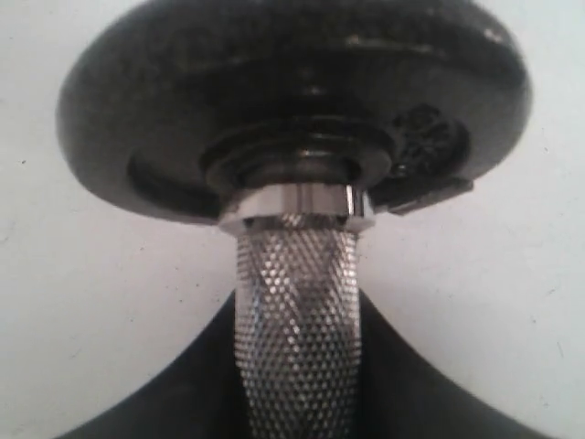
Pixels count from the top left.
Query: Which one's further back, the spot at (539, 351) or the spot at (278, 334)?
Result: spot at (539, 351)
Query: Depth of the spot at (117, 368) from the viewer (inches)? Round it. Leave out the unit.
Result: 6
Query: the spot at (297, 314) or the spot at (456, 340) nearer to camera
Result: spot at (297, 314)
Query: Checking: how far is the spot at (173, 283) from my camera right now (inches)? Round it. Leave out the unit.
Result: 6
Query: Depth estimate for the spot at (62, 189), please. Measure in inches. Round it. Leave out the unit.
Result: 7
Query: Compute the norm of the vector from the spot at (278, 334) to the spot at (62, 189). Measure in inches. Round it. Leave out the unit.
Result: 5
